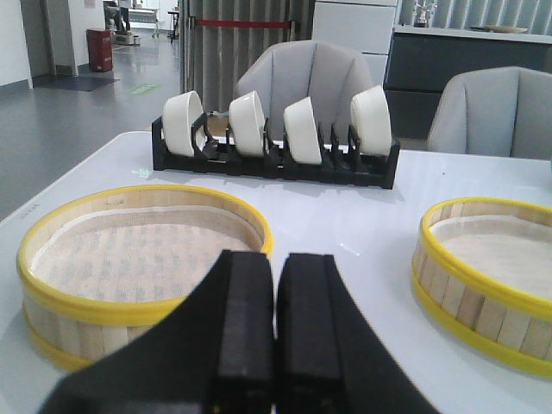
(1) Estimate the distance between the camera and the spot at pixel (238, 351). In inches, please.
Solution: Approximately 3.0 inches.
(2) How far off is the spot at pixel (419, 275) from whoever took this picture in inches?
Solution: Approximately 17.1 inches.
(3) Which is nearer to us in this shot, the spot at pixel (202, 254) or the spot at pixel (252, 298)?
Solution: The spot at pixel (252, 298).
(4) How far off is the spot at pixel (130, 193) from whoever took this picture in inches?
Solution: Approximately 19.0 inches.
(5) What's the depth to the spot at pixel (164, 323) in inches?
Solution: Approximately 3.2 inches.
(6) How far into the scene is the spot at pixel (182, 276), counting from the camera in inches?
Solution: Approximately 15.7 inches.
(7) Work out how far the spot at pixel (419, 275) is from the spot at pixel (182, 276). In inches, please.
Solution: Approximately 9.3 inches.
